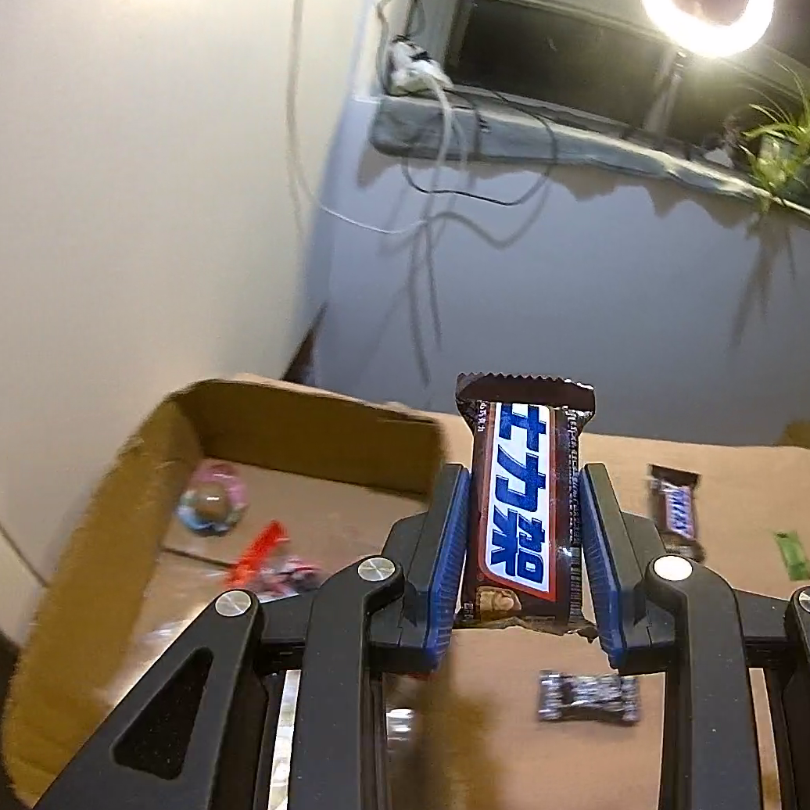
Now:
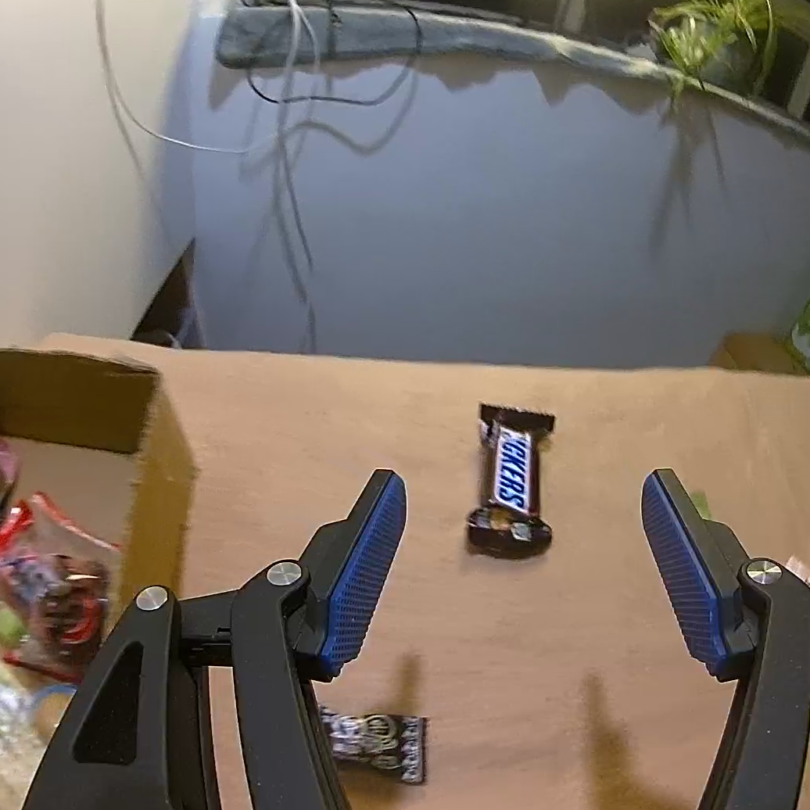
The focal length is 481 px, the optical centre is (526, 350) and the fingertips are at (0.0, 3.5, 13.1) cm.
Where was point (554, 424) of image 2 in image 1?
[698, 480]
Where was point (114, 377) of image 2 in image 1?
[388, 423]
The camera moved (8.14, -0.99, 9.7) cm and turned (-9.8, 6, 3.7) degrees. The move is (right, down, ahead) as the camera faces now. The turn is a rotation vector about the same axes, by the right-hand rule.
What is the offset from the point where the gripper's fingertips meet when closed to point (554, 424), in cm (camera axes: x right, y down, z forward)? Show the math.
Match in image 1: (698, 480)
Lens distortion: too large to triangulate
Depth ≈ 25.8 cm
Right of the camera = (x - centre x) · depth / focal length = (554 - 526) · 25.8 / 481 = 1.5 cm
Down from the camera = (y - centre y) · depth / focal length = (424 - 350) · 25.8 / 481 = 4.0 cm
From the fingertips = (right, down, depth) - fingertips = (1.5, 4.0, 25.8) - (0.0, 3.5, 13.1) = (1.5, 0.5, 12.7) cm
Would the fingertips close on that exact spot? no
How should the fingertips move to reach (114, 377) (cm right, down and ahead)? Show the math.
Match in image 1: (388, 423)
Lens distortion: too large to triangulate
Depth ≈ 15.5 cm
Right of the camera ≈ -18.3 cm
Down from the camera ≈ 1.2 cm
From the fingertips = (right, down, depth) - fingertips = (-18.3, 1.2, 15.5) - (0.0, 3.5, 13.1) = (-18.3, -2.3, 2.4) cm
Would the fingertips close on that exact spot? no
